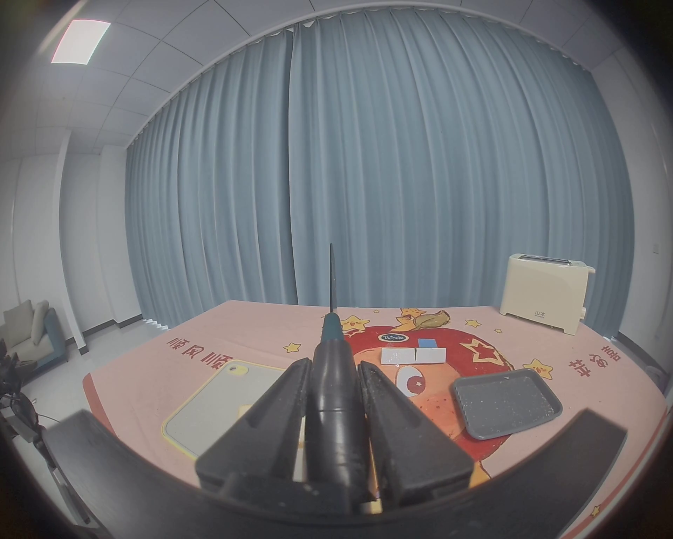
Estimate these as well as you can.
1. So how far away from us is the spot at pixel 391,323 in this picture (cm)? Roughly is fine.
45 cm.
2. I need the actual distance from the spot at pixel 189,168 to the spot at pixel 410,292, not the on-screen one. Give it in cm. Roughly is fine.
200 cm.
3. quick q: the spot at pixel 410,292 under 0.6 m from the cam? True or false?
False.
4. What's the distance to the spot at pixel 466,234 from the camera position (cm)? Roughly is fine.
85 cm.
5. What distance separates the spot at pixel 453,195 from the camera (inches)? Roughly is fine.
33 in.
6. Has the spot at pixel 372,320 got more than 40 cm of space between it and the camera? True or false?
True.
